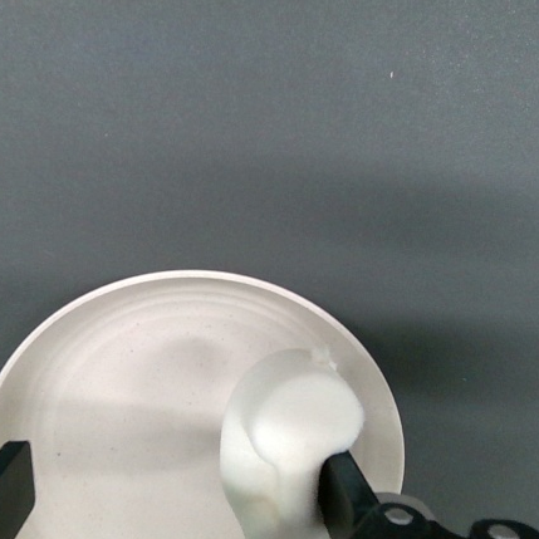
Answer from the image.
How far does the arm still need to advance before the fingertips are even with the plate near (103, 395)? About 7.7 cm.
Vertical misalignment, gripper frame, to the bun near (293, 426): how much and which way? 2.3 cm up.
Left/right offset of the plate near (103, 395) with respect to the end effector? 4.1 cm left.
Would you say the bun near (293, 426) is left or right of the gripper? Right.
